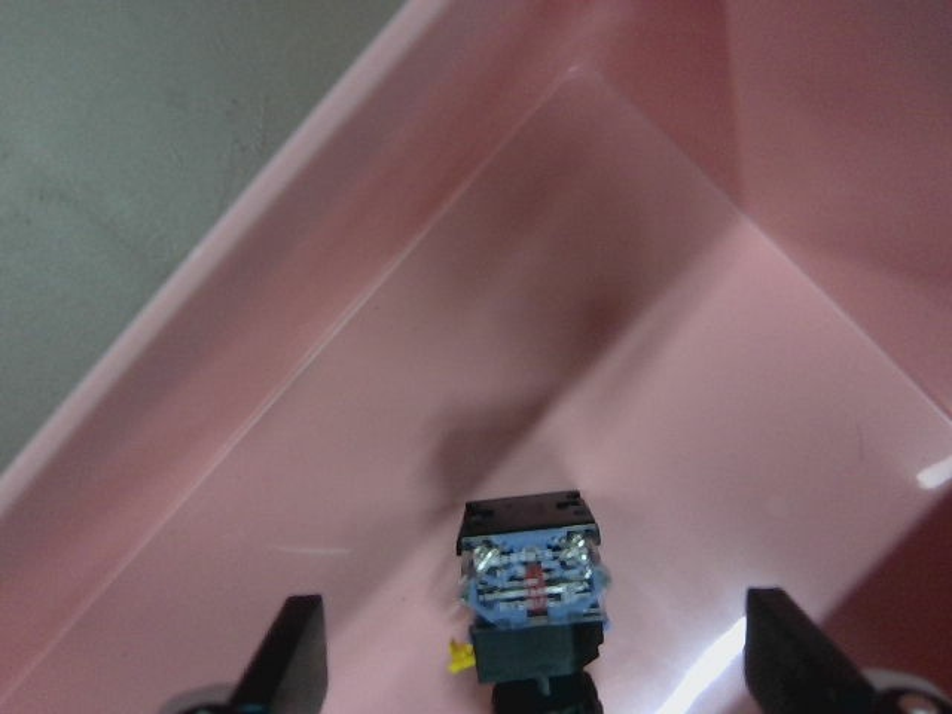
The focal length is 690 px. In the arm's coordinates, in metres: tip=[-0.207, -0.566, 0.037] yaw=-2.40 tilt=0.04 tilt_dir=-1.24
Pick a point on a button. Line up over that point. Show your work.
Button: at (531, 588)
Spot straight below the gripper: (528, 599)
Error right in the image ≈ 0.001 m
Error up in the image ≈ 0.002 m
Image right, in the arm's axes = (cos(yaw), sin(yaw)) = (cos(-2.40), sin(-2.40)) = (-0.737, -0.675)
Image up, in the arm's axes = (-sin(yaw), cos(yaw)) = (0.675, -0.737)
Move = error right × image right + error up × image up = 0.001 × (-0.737, -0.675) + 0.002 × (0.675, -0.737) = (0.001, -0.002) m
Target = tip + move = (-0.207, -0.566) + (0.001, -0.002) = (-0.206, -0.568) m
Length of the move = √(0.001² + (-0.002)²) = 0.002 m
Lined up before the move (within 0.02 m)? 0.002 < 0.02, so yes
